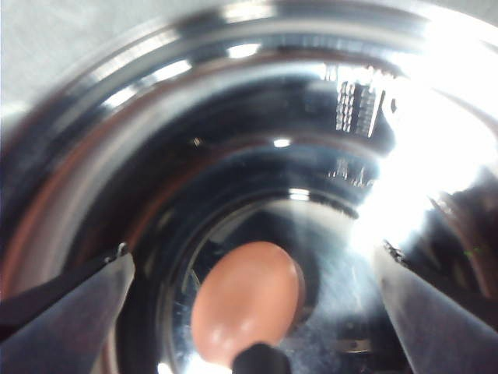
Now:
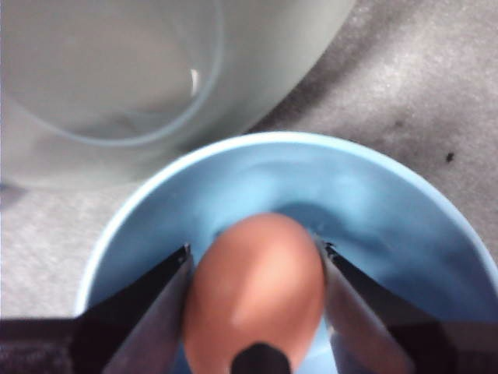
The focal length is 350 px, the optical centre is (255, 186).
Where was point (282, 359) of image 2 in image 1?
on the gripper
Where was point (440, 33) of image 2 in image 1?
out of view
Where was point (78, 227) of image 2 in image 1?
out of view
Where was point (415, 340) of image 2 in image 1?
on the gripper
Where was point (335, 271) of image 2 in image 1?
on the gripper
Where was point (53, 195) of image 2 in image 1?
out of view
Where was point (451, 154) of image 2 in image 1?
out of view
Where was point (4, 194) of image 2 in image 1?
out of view
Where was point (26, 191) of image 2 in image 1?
out of view
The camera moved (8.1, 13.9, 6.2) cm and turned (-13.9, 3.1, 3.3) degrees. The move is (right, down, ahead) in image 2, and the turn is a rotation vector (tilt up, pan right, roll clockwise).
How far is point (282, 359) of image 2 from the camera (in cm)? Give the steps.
In image 1: it moves with the camera, so can't triangulate
Depth ≈ 7.4 cm
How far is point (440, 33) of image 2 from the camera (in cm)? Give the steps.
In image 1: out of view, so can't triangulate
Depth ≈ 14.6 cm
